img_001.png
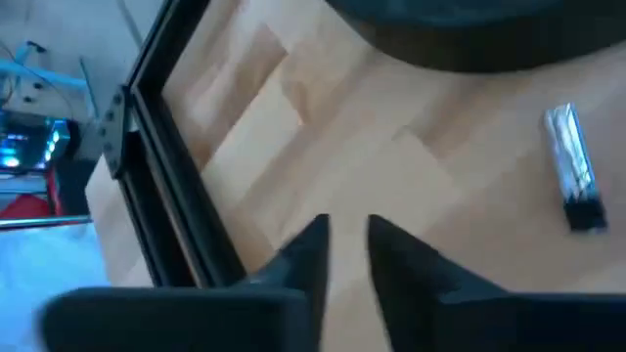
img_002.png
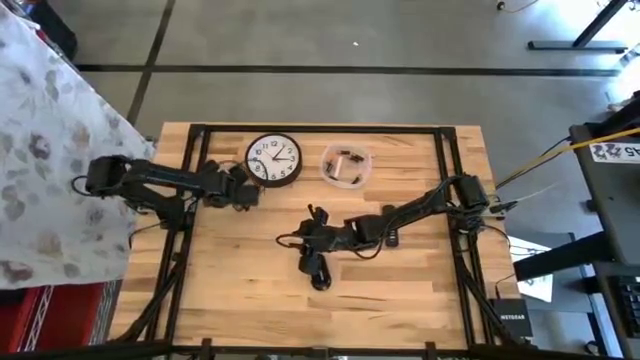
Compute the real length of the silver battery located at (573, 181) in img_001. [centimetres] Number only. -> 4.4
